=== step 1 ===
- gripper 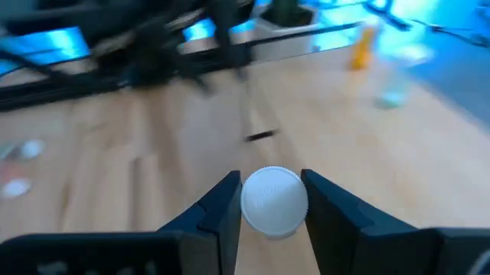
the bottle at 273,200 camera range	3.7 in
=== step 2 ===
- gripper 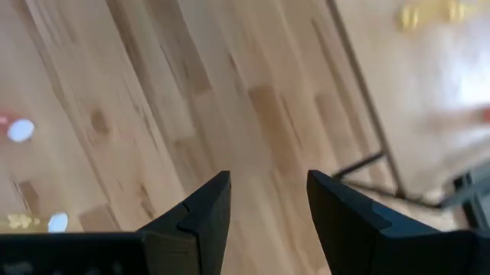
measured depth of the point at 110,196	12.5 in
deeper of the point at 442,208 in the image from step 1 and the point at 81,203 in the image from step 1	The point at 81,203 in the image from step 1
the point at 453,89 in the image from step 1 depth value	73.4 in
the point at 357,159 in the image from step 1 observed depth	8.9 in
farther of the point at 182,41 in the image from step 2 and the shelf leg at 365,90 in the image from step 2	The point at 182,41 in the image from step 2
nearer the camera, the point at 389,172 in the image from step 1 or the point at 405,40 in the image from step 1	The point at 389,172 in the image from step 1
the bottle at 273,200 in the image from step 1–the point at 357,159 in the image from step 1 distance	6.2 in
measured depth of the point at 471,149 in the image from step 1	9.0 in
